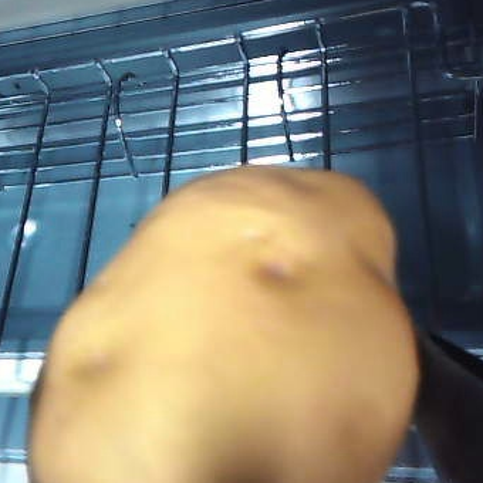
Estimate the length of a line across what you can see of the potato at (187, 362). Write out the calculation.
True span ≈ 5.7 cm
Edge pixels: (44, 362), (418, 362)
Span in the image = 418 - 44 = 374 px
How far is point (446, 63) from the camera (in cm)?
24.4
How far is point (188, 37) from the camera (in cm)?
28.4
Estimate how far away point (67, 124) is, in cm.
29.6
